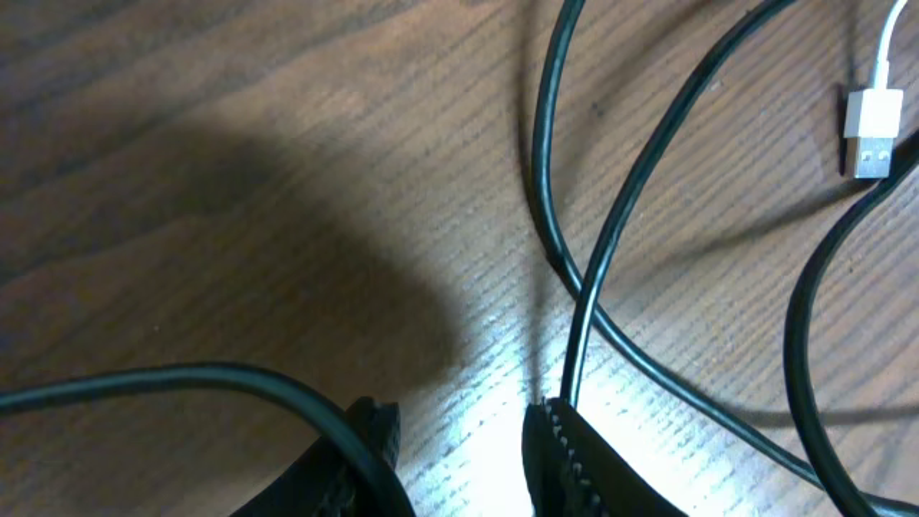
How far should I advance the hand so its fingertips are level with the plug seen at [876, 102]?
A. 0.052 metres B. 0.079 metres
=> B
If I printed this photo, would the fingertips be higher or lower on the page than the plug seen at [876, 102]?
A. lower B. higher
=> A
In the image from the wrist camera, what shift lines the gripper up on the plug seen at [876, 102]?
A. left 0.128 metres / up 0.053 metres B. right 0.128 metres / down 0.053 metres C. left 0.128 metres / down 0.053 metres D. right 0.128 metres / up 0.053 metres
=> D
